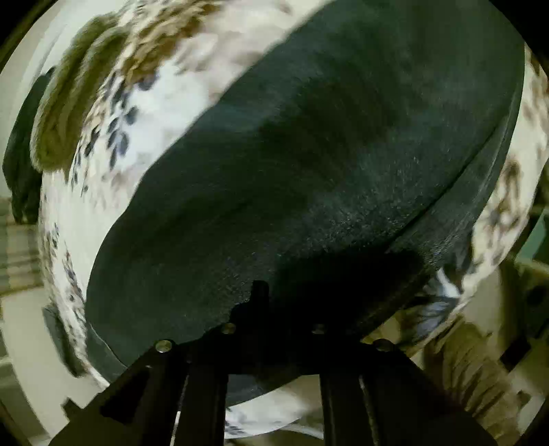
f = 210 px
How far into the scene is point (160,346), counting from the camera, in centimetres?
The depth is 6.9cm.

